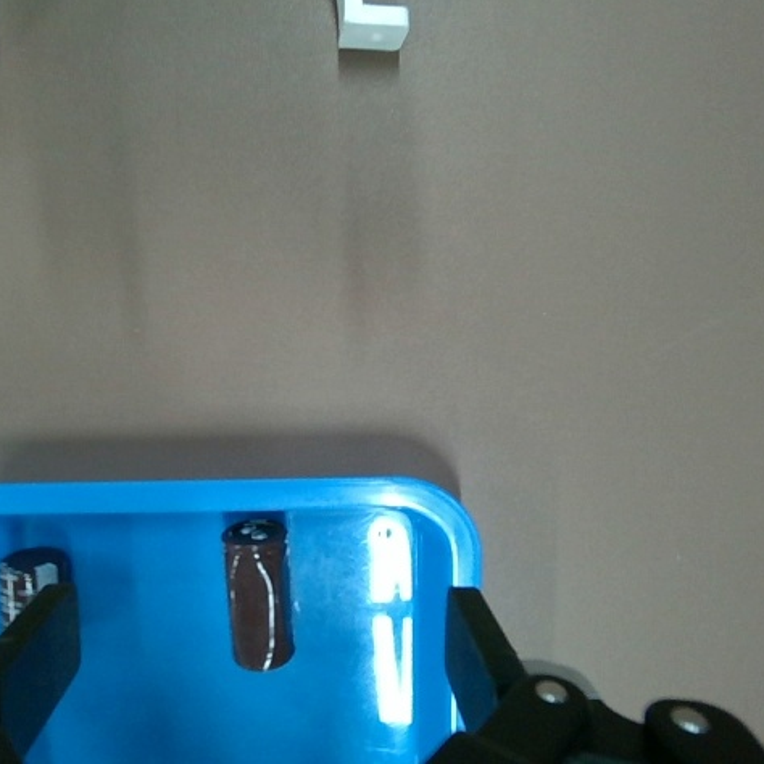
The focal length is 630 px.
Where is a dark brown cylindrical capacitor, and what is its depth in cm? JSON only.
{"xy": [255, 542], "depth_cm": 27.1}
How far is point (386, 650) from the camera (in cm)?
30.5
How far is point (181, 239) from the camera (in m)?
0.277
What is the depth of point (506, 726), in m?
0.093
